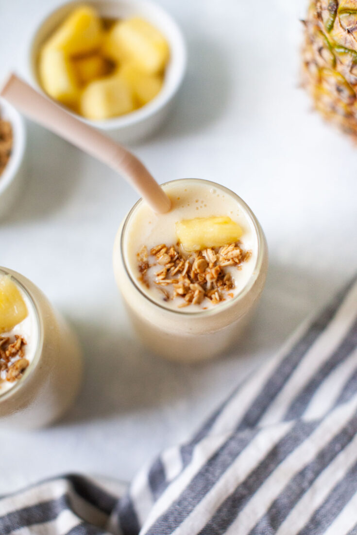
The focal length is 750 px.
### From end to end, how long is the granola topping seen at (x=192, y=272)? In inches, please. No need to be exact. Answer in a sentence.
The length of the granola topping seen at (x=192, y=272) is about 2 inches.

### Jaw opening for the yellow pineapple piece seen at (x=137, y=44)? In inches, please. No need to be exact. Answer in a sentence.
To fit around the yellow pineapple piece seen at (x=137, y=44), the fingers should spread 1 inch.

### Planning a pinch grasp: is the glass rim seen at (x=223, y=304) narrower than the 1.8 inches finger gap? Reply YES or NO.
NO

